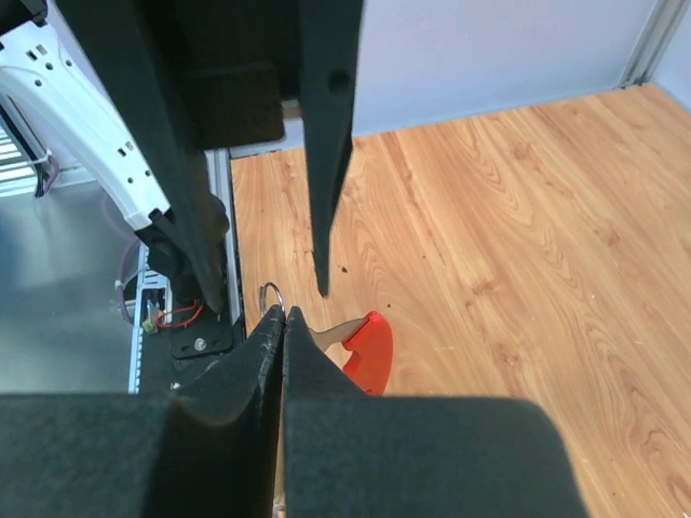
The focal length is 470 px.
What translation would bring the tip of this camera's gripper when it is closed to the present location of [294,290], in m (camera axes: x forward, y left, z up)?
(0.419, 0.044, -0.020)

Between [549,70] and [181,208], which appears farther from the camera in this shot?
[549,70]

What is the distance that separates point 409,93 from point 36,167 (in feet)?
2.034

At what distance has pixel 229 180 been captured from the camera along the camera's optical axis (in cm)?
70.2

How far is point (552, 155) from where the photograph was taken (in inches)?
27.75

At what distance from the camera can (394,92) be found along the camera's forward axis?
2.559 feet

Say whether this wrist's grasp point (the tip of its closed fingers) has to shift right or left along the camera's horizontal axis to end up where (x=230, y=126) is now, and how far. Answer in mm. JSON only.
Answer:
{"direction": "left", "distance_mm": 30}

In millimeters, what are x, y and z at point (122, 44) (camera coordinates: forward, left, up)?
(133, 67, 65)

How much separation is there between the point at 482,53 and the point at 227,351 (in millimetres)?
612

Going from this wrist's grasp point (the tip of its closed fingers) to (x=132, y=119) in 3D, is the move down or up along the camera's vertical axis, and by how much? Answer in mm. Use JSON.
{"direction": "up", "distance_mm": 65}

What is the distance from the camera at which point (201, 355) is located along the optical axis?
0.506 metres

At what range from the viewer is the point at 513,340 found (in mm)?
519

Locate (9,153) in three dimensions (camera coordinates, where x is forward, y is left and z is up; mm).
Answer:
(746, 581, 182)

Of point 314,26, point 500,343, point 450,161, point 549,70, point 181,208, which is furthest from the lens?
point 549,70

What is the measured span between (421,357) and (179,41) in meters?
0.419

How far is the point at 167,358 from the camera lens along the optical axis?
507 mm

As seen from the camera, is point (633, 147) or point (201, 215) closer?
point (201, 215)

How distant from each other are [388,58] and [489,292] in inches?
16.00

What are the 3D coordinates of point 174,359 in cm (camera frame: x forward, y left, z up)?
(50.3, 19.2, -11.3)

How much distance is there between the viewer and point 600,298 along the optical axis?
0.550 m

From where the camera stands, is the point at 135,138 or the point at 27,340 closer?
the point at 135,138

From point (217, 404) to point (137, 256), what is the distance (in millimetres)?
593

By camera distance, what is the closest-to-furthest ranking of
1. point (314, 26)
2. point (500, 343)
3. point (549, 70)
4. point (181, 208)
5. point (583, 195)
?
1. point (314, 26)
2. point (181, 208)
3. point (500, 343)
4. point (583, 195)
5. point (549, 70)

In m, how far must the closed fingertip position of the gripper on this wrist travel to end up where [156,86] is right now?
0.085

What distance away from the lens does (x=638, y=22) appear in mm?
785

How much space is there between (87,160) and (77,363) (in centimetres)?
24.3

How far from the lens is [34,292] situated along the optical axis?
0.570 meters
